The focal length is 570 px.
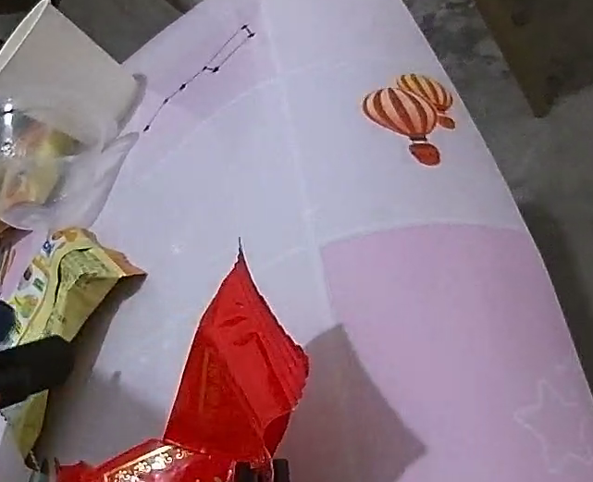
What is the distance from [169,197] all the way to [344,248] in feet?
0.34

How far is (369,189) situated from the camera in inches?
6.65

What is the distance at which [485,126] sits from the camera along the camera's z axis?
77.4 centimetres

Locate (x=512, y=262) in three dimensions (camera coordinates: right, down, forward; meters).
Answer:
(0.054, 0.004, 0.135)

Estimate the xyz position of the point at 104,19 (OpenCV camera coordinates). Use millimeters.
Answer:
(-392, -482, 1094)

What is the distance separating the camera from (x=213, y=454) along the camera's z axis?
0.13m

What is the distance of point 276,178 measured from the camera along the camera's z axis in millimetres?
196

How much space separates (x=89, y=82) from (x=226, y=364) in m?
0.24

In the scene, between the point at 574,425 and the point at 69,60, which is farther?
the point at 69,60

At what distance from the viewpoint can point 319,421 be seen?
13.5 centimetres

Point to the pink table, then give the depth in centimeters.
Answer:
[438, 309], 13.5 centimeters

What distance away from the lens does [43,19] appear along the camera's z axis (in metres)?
0.27

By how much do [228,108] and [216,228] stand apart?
66 mm

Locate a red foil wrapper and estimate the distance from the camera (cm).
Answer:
(242, 364), 11.8 cm

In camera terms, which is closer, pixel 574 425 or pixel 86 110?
pixel 574 425

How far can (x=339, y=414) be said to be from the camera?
0.13 m

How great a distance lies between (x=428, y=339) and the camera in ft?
0.43

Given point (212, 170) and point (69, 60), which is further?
point (69, 60)

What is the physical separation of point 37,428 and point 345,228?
142 mm
